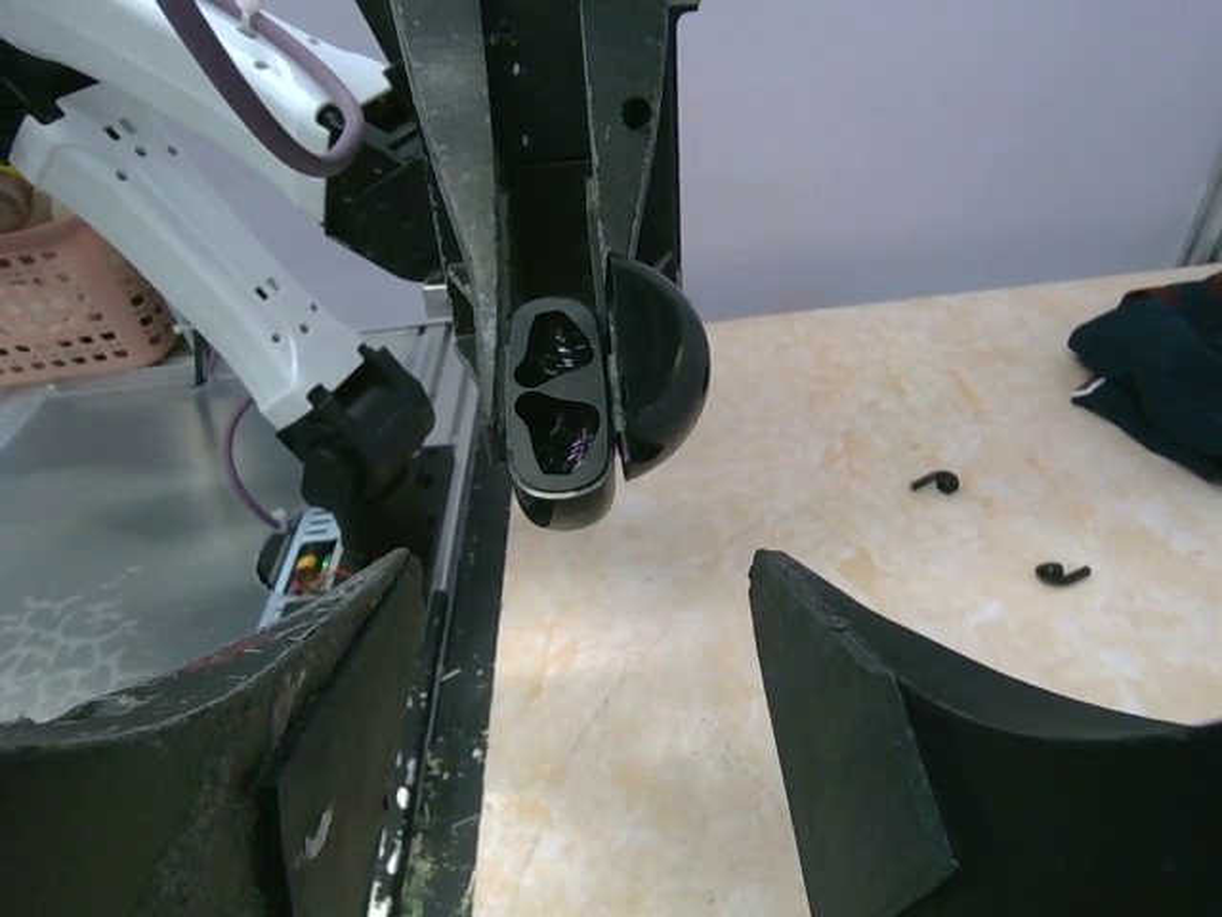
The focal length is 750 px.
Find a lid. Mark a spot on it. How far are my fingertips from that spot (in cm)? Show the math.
Where the fingertips would meet: at (592, 566), depth: about 14.9 cm
Lid: at (659, 365), depth: about 13.0 cm
Forward = object depth - fingertip depth = 13.0 - 14.9 = -1.9 cm
Right of the fingertips: about 1.2 cm
Down from the fingertips: about -3.7 cm
Distance = sqrt(forward^2 + right^2 + down^2) = sqrt((-1.9)^2 + 1.2^2 + (-3.7)^2) = 4.3 cm
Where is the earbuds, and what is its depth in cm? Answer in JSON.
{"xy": [942, 482], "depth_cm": 53.7}
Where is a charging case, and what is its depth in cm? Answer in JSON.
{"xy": [558, 402], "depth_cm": 14.1}
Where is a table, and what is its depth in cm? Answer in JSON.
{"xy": [860, 365], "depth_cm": 65.7}
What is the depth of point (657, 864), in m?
0.374
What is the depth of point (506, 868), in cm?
38.1
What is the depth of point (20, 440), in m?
0.724
